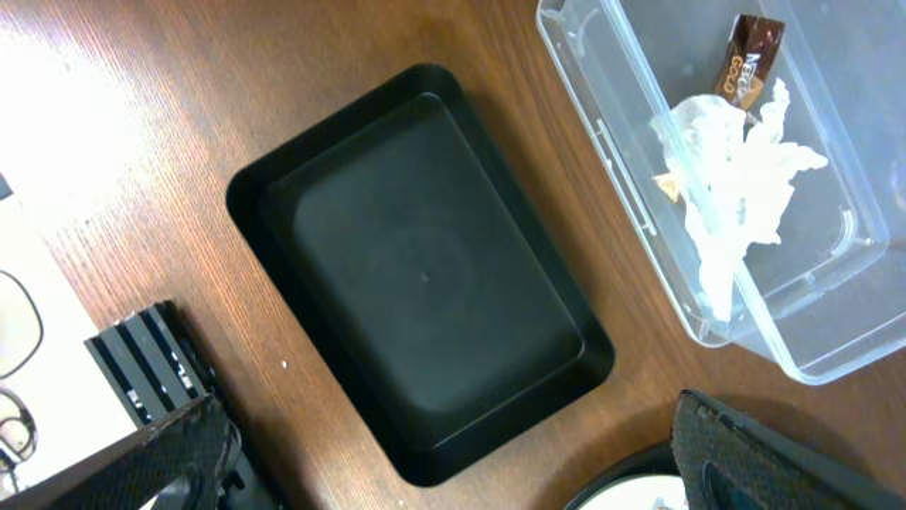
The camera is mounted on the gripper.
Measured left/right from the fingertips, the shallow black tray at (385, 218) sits 5.5 centimeters to the left.
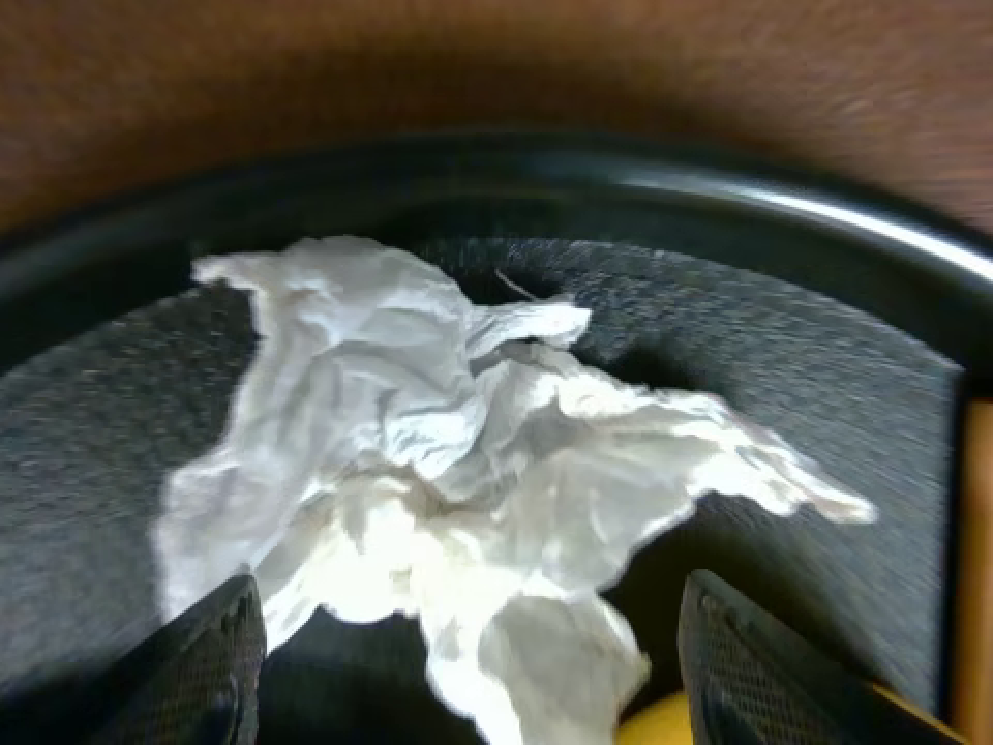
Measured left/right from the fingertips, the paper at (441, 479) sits 0.5 centimeters to the left.
